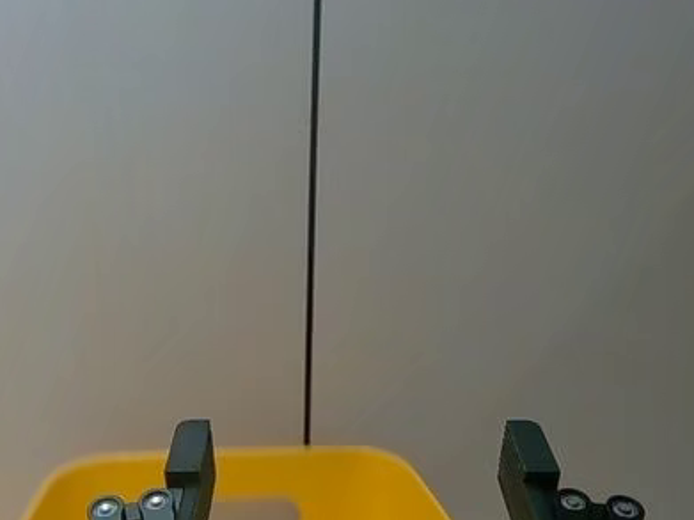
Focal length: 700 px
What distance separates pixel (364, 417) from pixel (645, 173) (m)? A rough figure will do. 0.22 metres
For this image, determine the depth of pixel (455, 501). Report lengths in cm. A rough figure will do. 45 centimetres from the camera.
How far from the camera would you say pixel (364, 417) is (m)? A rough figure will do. The depth is 0.43 metres.
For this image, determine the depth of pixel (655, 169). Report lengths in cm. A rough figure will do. Looks like 43 centimetres.
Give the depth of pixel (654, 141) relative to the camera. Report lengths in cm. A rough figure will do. Somewhere near 42 centimetres.
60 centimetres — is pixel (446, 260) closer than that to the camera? yes
